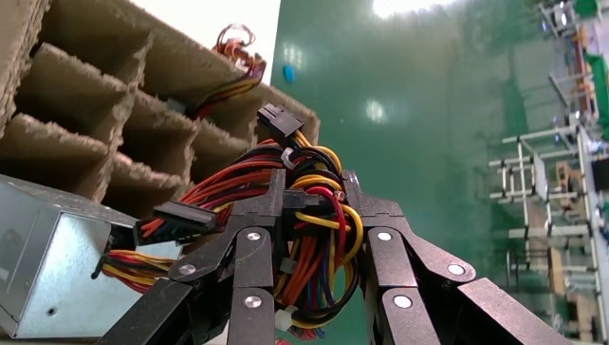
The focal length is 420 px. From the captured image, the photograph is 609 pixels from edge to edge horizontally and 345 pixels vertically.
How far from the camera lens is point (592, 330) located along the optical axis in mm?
3285

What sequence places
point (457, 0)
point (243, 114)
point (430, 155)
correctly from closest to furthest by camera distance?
point (243, 114), point (430, 155), point (457, 0)

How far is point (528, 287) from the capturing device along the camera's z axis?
3.424 meters

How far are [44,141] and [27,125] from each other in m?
0.024

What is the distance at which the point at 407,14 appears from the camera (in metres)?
3.107

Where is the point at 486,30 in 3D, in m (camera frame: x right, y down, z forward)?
(1.846, -1.440, 4.318)

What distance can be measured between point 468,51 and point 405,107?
1.429 metres

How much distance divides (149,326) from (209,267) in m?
0.022

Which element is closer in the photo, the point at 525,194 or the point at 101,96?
the point at 101,96

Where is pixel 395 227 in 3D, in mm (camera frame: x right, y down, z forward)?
(25, 16, 118)

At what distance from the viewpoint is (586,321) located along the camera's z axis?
3309 mm

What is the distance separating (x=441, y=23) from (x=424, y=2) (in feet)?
0.950

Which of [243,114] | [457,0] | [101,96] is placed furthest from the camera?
[457,0]

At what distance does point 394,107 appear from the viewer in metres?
2.779

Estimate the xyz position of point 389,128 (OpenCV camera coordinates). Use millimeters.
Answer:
(540, -279, 2691)

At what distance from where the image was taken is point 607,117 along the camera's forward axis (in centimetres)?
510.4

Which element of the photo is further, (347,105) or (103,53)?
(347,105)

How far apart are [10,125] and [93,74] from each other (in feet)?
0.307

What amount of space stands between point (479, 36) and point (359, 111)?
7.765 ft

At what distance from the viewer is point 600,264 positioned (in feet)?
10.501

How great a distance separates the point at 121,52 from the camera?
483 mm

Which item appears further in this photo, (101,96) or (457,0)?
(457,0)

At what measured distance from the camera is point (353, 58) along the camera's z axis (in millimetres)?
2523
